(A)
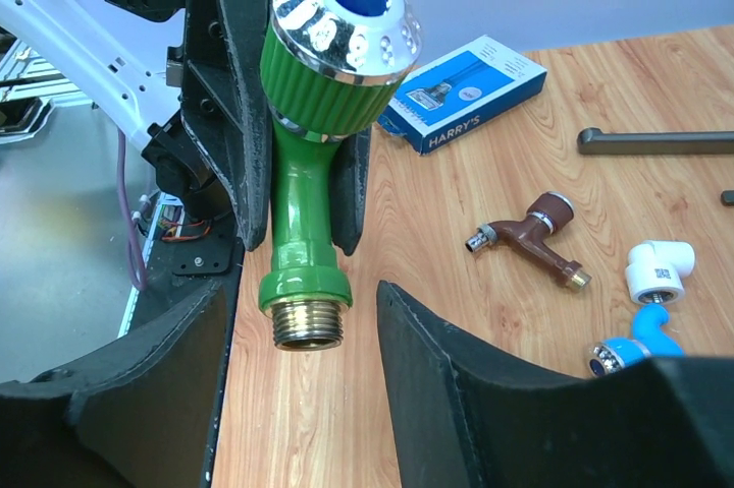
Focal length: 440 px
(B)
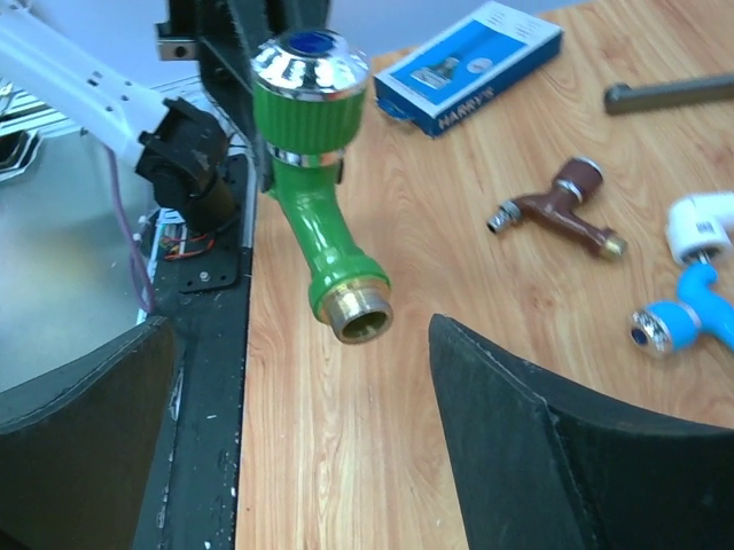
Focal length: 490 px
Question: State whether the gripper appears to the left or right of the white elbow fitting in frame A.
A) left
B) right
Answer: A)

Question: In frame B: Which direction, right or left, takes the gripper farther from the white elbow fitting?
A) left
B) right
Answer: A)

